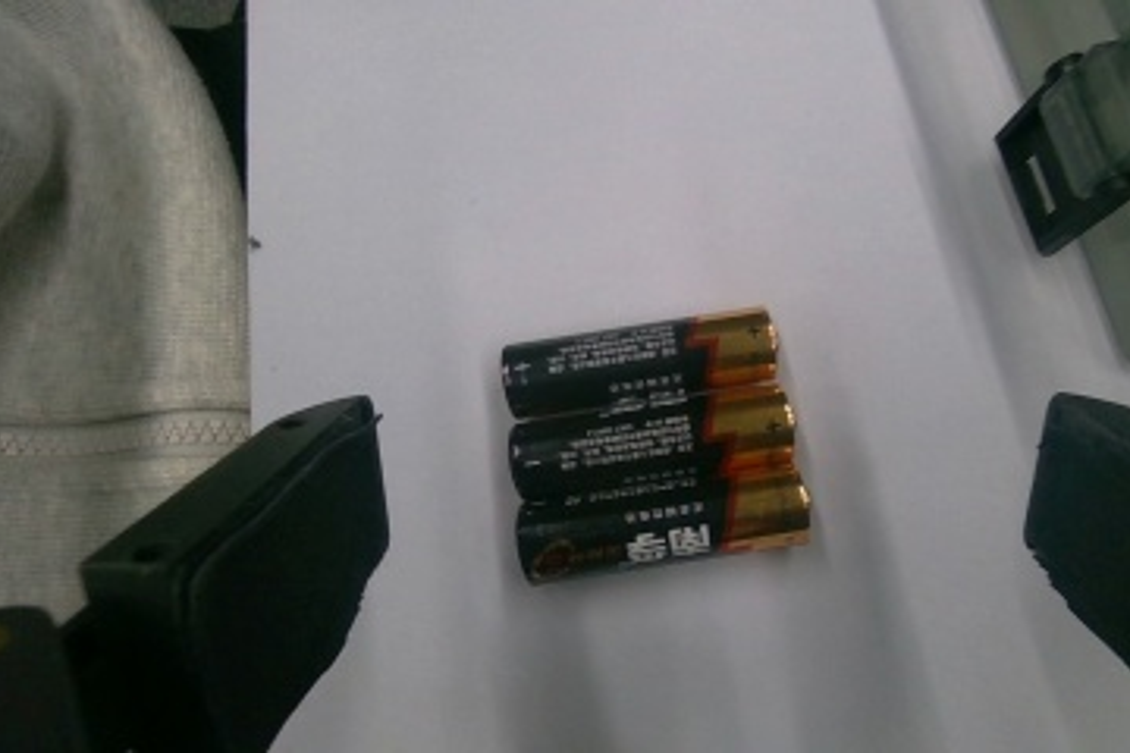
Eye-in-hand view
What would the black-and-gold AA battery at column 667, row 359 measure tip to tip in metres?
0.049 m

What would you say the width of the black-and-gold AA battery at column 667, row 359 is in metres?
0.012 m

